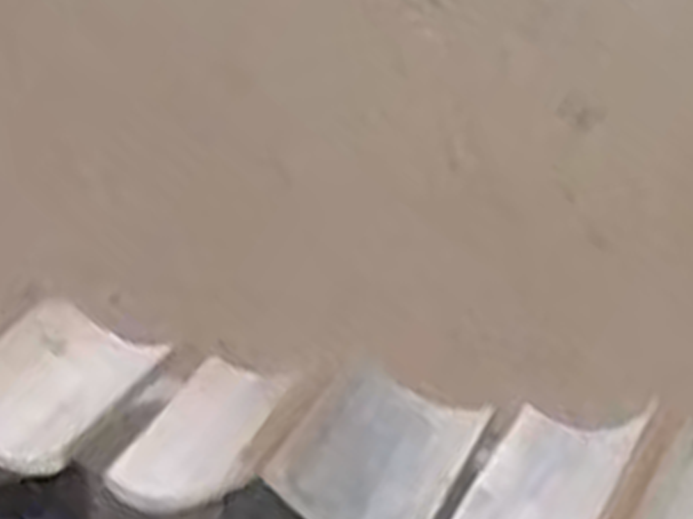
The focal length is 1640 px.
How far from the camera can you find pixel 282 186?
3.226 feet

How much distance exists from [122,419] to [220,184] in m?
0.25

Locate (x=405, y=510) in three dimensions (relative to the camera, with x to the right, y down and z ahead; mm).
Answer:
(26, 111, 721)

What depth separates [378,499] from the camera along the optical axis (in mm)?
721

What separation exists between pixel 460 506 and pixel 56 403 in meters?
0.23

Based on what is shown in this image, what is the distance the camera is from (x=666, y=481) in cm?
68.7

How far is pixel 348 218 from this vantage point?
95.7 centimetres

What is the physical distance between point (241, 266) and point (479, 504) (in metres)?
0.33

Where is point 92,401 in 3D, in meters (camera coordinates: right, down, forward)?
(-0.127, 0.071, 0.828)

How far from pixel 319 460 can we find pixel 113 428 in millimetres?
111

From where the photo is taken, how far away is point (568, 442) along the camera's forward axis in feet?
2.45

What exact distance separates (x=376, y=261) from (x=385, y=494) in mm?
256

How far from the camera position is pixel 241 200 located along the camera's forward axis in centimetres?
99.5

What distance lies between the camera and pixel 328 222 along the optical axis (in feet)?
3.16

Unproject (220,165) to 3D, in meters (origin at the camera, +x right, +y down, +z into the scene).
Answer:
(-0.076, -0.056, 0.998)

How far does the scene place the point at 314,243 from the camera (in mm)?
971

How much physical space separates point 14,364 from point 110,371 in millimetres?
48

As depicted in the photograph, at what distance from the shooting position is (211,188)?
1.00 metres
